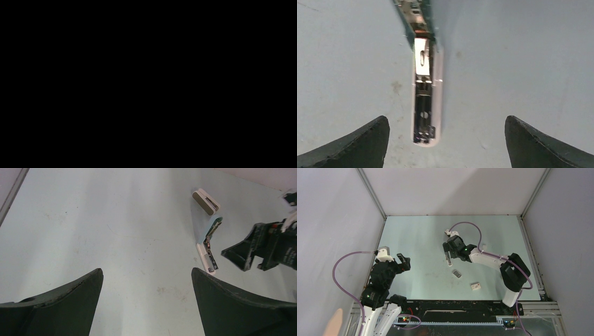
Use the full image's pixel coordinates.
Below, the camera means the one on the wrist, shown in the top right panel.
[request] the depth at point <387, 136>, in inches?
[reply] Roughly 5.7 in.
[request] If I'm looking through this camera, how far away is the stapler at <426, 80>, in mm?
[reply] 204 mm.
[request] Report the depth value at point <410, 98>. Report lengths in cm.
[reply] 23.6 cm.
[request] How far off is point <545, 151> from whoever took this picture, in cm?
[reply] Its depth is about 8.6 cm.
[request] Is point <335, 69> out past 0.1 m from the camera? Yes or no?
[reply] Yes
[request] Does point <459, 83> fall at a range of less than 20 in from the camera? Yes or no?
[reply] Yes
